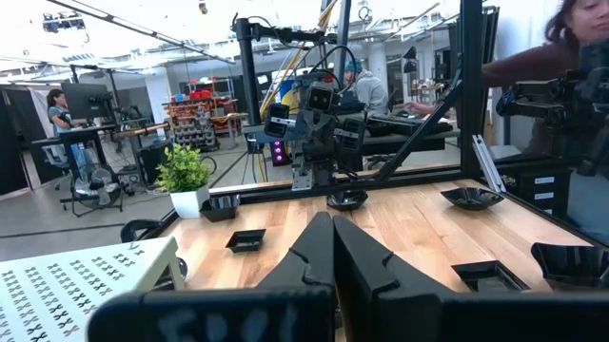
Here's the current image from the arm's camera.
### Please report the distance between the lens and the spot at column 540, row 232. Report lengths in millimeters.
About 390 millimeters

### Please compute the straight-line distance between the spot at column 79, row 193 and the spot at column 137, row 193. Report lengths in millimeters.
About 520 millimeters

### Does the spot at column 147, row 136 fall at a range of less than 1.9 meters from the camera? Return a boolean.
False

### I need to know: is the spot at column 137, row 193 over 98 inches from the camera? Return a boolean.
True

